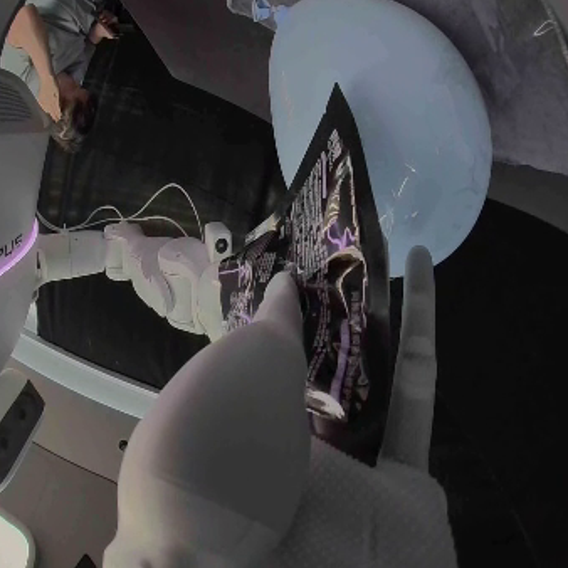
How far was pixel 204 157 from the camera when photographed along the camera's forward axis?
3.302 feet

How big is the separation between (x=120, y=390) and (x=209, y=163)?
4.548ft

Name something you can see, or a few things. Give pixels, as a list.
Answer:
- packet (331, 288)
- balloon (390, 101)

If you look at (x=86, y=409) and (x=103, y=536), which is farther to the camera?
(x=86, y=409)

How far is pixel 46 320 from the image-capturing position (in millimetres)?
1097

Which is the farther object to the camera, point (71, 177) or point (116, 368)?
point (116, 368)

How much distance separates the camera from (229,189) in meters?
1.070

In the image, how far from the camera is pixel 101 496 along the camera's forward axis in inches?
30.00

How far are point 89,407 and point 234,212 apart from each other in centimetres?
146.4

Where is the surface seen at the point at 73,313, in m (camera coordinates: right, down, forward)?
(-1.429, 0.125, 1.120)

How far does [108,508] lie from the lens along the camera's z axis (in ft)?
2.431

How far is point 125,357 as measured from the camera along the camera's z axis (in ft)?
4.170

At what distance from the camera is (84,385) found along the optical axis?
1.169m

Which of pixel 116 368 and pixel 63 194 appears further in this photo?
pixel 116 368

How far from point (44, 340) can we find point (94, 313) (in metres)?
0.706

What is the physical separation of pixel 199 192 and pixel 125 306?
2.377 ft

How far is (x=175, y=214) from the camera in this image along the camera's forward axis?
1.061 m

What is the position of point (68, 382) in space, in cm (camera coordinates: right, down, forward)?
(-156.9, 54.7, 111.1)
